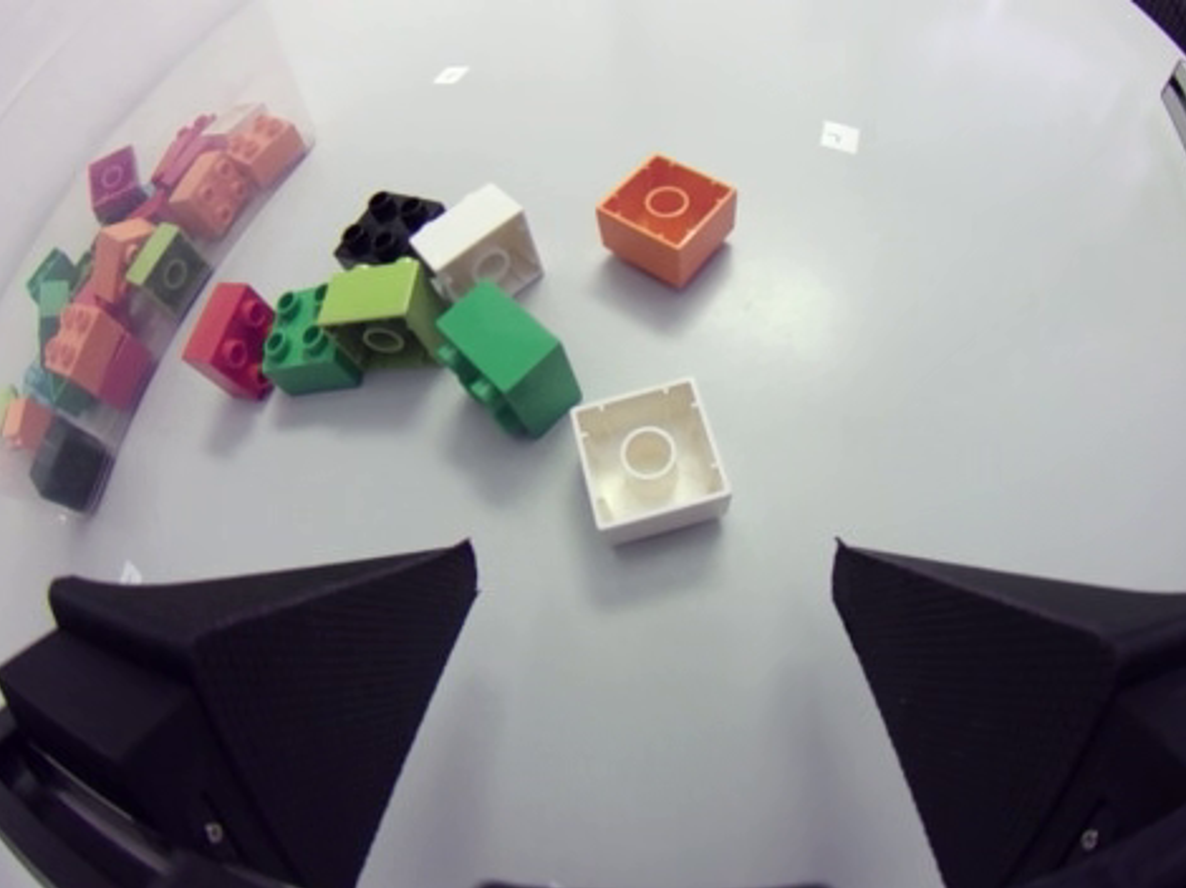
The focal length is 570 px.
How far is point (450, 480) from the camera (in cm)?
15.8
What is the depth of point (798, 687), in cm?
12.9
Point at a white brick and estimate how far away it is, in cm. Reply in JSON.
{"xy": [644, 460], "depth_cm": 14.3}
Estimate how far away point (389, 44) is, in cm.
27.5
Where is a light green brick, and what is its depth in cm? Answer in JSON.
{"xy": [349, 329], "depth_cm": 15.8}
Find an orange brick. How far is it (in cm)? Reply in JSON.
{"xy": [664, 215], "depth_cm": 16.4}
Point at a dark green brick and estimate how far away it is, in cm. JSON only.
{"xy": [508, 359], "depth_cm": 13.6}
